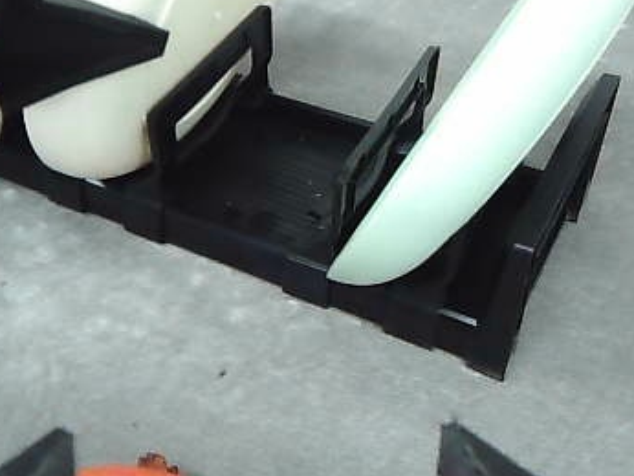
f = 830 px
Distance of the white plate at (182,2) from camera < 70 centimeters? (yes/no)
Answer: Yes
Guess how far the surface at (334,46) is from the lens. Tell me briefly.
Answer: Somewhere near 52.8 centimeters.
Please tell me the depth of the surface at (261,443) as seen from the camera. Answer in a sentence.
Answer: The camera is 33.3 centimeters from the surface at (261,443).
does the surface at (378,317) exceed 60 centimeters in distance from the camera
(yes/no)
Answer: No
Looking at this photo, is the surface at (323,226) farther from the camera than the surface at (501,443)? (yes/no)
Answer: Yes
